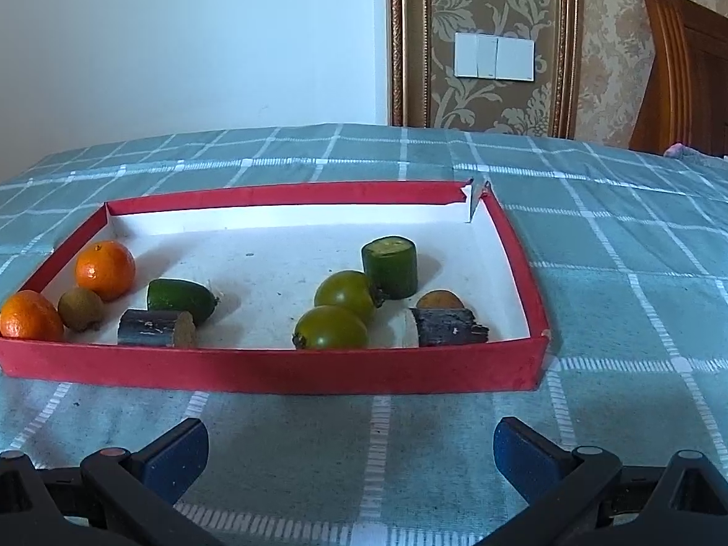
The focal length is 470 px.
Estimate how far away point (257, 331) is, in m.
0.259
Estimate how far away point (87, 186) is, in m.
0.504
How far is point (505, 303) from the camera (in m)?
0.264
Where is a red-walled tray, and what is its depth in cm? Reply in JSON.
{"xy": [196, 233], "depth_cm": 35.7}
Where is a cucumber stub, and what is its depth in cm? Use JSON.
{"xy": [388, 259], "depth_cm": 26.3}
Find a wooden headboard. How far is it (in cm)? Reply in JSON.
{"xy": [709, 91], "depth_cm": 77.8}
